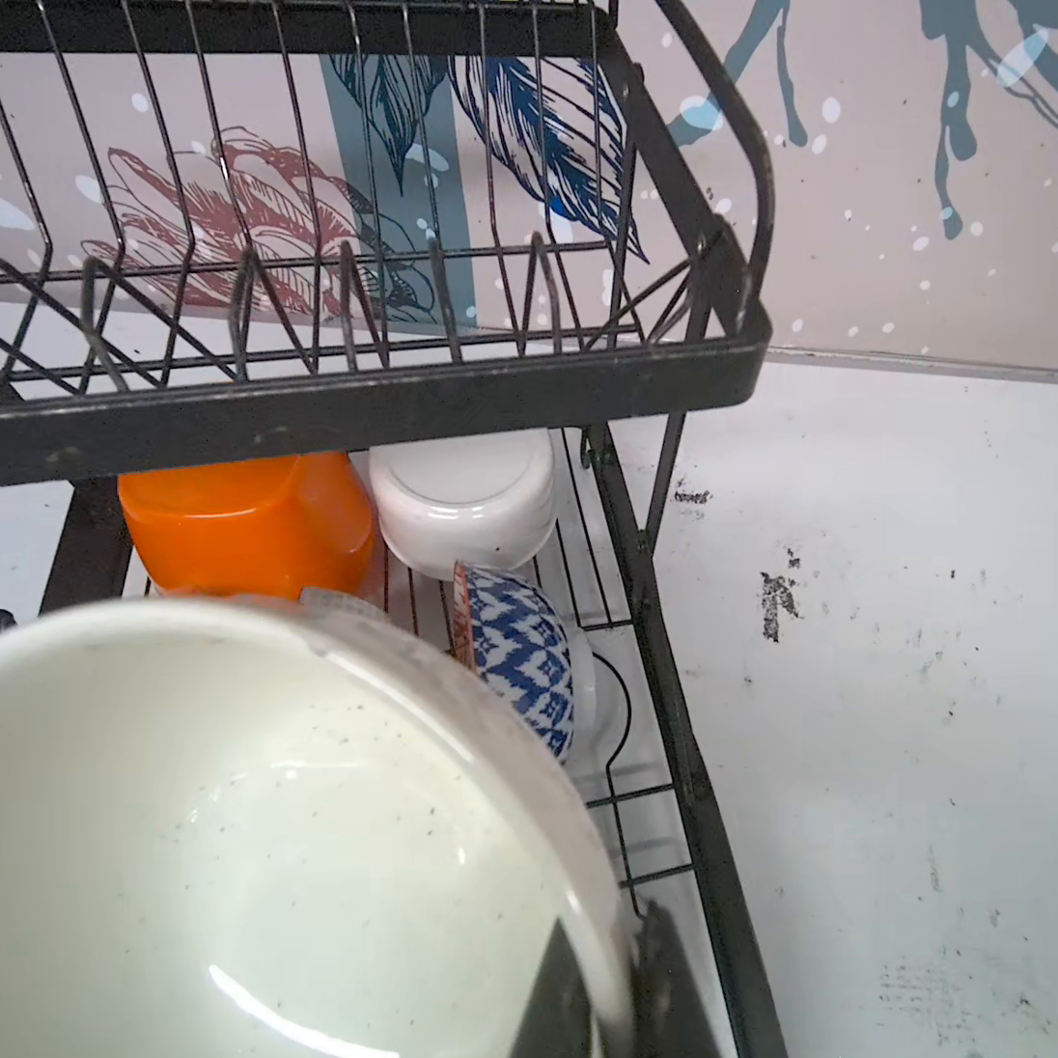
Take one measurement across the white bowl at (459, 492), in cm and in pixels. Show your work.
Actual size ≈ 9.2 cm
Edge pixels: (379, 516), (553, 497)
Size in the image = √((553 − 379)² + (516 − 497)²) = 175 px
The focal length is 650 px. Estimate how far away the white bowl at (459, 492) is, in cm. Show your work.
Distance from the camera = focal length × actual size / size in the image = 650 × 9.2 / 175 = 34.2 cm
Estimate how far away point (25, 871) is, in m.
0.100
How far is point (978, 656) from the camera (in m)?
0.407
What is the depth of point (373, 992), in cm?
11.8
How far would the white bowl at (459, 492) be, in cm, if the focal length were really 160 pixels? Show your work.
Distance from the camera = focal length × actual size / size in the image = 160 × 9.2 / 175 = 8.4 cm
